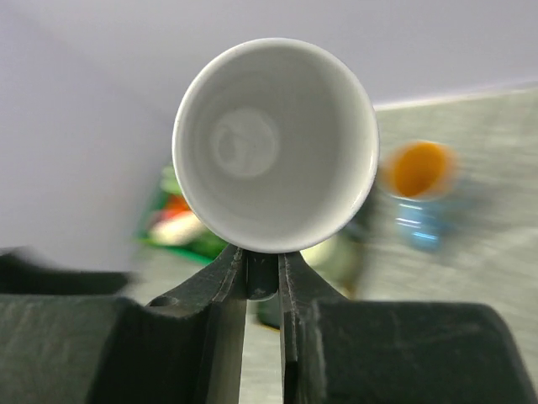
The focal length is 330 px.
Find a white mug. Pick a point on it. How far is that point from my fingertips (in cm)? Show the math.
Where the fingertips would meet: at (263, 241), depth ≈ 14.9 cm
White mug: at (275, 140), depth ≈ 16.3 cm
Forward = object depth - fingertip depth = 16.3 - 14.9 = 1.4 cm
Right of the fingertips ≈ 0.5 cm
Down from the fingertips ≈ -4.8 cm
Total distance = √(forward² + right² + down²) = √(1.4² + 0.5² + (-4.8)²) = 5.0 cm
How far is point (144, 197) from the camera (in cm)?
90.8
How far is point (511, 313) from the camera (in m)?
0.382
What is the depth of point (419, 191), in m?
0.450
